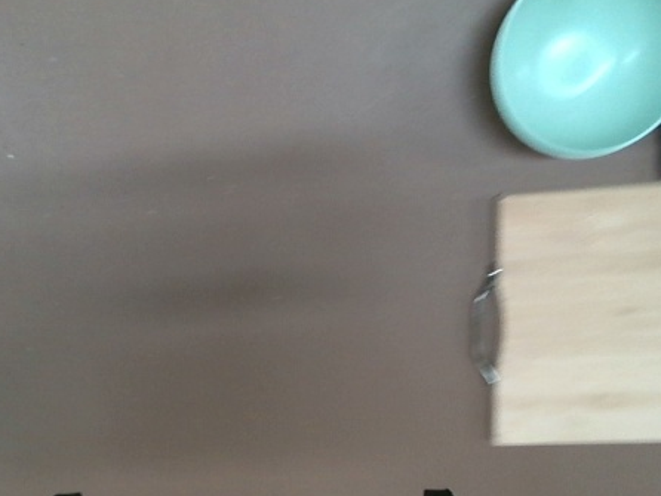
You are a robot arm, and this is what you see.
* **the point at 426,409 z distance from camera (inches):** 21.4
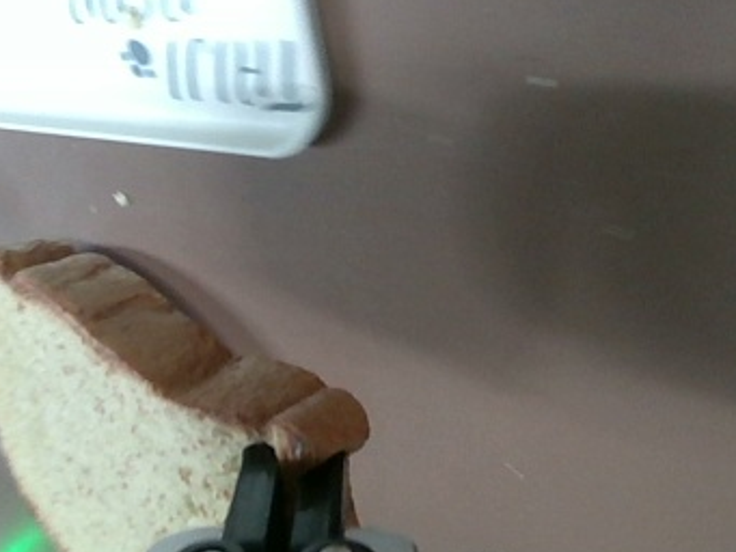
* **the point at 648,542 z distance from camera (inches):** 14.4
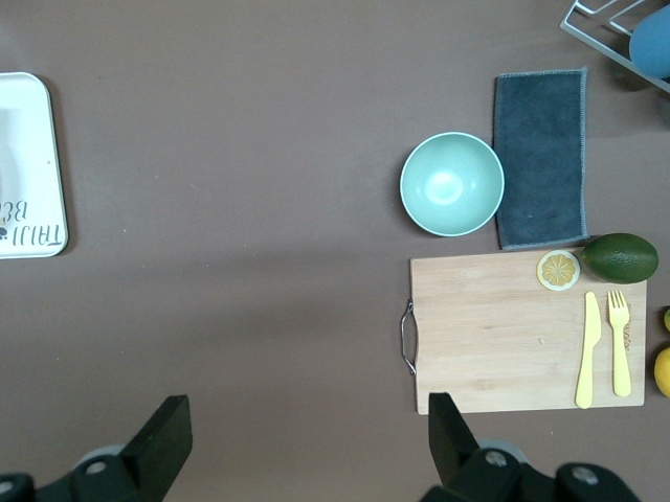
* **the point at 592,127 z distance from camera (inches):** 21.7
